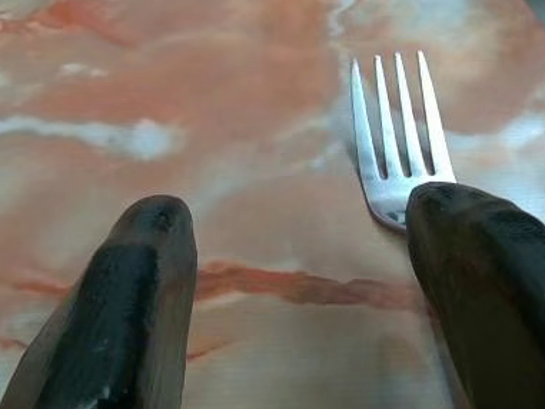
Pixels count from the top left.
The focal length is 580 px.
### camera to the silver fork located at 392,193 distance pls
~14.1cm.

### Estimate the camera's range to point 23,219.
~14.8cm.

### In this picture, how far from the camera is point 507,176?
~14.5cm.

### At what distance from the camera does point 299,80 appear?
~17.3cm.

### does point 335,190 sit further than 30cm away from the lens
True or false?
False.

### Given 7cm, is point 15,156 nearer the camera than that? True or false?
False.

